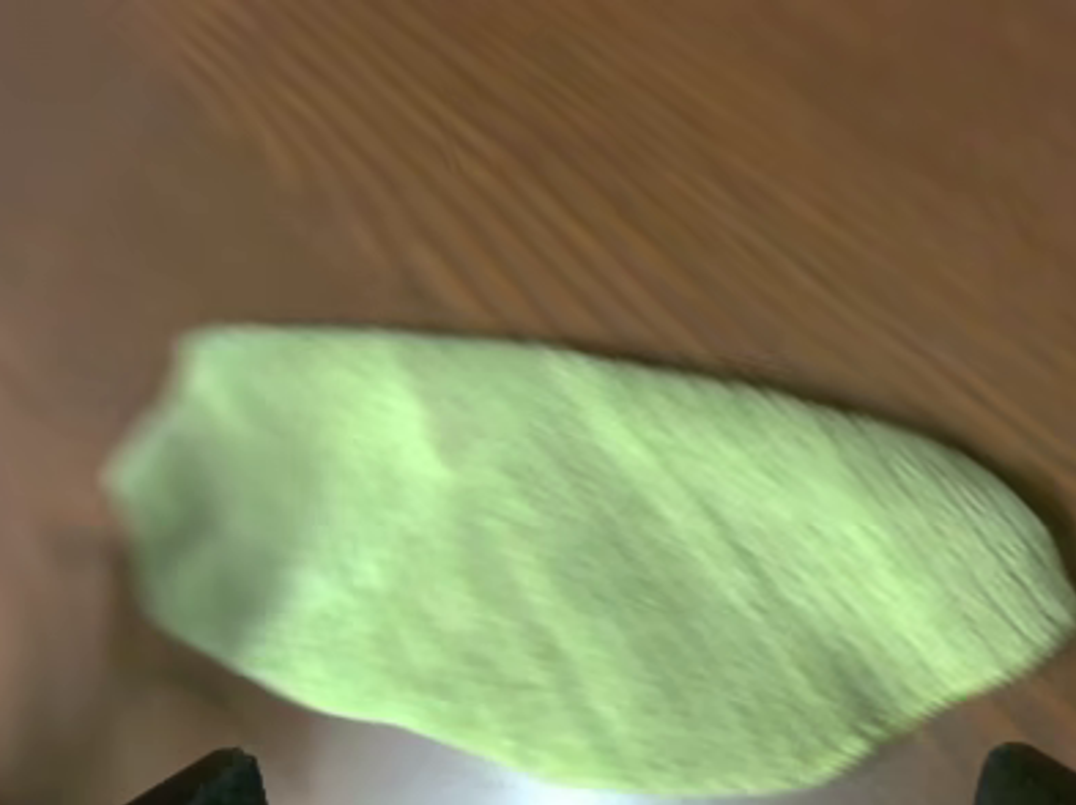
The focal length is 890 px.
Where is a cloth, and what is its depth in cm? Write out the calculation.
Pixel: (644, 576)
Edge pixels: (549, 779), (630, 365)
Size in pixels = sqrt((630 - 549)**2 + (779 - 365)**2) = 422 px
Actual size ~ 13.9 cm
Depth = focal length * actual size / size in pixels = 890 * 13.9 / 422 = 29.3 cm
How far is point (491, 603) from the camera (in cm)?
29.7
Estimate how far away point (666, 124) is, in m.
0.309
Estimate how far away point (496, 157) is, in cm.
34.2
